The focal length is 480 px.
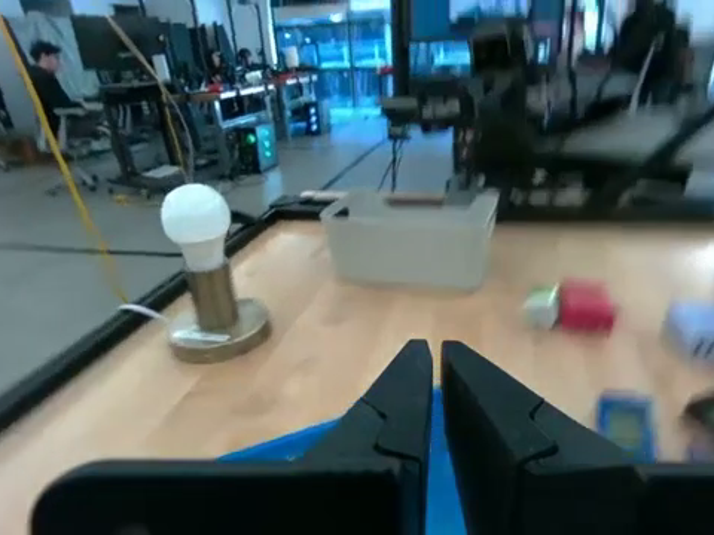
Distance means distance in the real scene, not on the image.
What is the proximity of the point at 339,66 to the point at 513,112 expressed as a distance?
4.917 meters

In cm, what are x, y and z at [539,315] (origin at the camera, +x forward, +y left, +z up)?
(45.1, -17.5, -4.6)

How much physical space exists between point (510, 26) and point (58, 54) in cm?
477.8

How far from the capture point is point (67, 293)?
2.607 meters

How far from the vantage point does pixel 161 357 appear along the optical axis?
46.6 centimetres

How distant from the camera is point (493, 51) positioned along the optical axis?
550 mm

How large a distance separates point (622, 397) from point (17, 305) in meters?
2.894

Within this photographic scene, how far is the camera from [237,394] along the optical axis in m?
0.406

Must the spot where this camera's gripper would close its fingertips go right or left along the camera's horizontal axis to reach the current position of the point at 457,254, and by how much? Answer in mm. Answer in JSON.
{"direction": "right", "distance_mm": 92}

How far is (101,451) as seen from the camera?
357mm

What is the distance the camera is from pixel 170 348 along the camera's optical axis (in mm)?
478

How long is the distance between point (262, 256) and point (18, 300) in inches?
97.79

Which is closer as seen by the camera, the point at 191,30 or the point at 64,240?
the point at 64,240

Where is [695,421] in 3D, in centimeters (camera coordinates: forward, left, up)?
(31.9, -23.7, -10.8)

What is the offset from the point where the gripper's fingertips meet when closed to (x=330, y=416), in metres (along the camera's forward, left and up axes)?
(0.262, 0.037, -0.095)

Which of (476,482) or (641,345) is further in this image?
(641,345)

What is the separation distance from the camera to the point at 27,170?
17.938 feet

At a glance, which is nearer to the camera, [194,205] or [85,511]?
[85,511]

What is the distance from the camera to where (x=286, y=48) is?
16.188 ft

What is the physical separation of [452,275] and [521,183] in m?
0.315

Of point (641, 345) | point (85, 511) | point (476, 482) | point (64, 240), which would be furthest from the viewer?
point (64, 240)

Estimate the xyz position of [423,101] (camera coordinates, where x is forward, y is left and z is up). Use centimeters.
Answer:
(58.7, -8.2, 20.3)

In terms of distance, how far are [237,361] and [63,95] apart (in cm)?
466.6

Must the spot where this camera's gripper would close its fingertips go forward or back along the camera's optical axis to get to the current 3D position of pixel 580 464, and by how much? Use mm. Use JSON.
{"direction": "back", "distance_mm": 53}

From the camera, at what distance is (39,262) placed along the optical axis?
10.032 feet

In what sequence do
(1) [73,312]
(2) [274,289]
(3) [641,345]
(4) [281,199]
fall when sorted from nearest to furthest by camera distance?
1. (3) [641,345]
2. (2) [274,289]
3. (4) [281,199]
4. (1) [73,312]

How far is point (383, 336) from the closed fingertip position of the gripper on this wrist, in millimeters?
363
